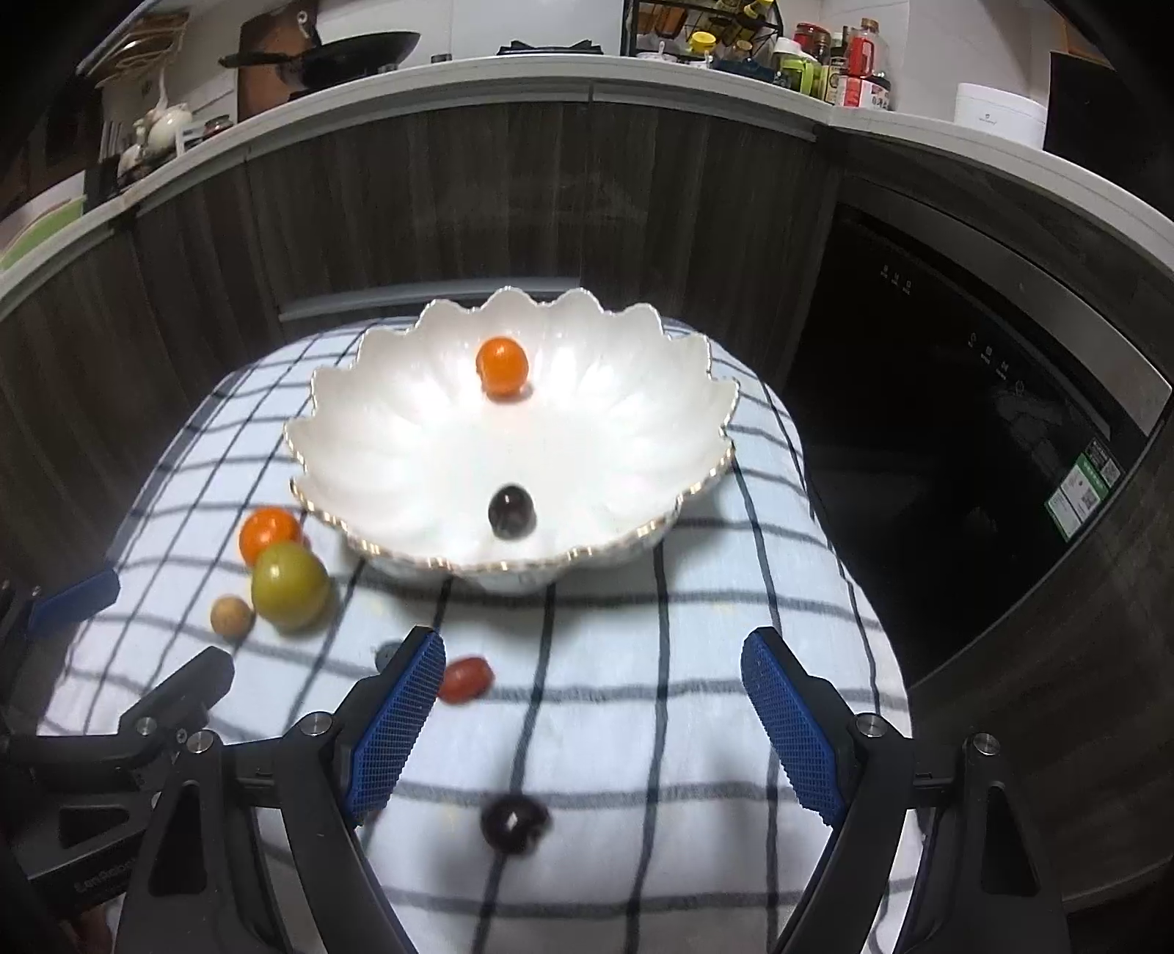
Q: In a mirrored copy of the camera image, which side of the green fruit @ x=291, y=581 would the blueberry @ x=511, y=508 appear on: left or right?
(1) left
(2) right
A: 1
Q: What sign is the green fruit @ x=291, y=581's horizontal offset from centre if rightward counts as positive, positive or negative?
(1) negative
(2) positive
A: 1
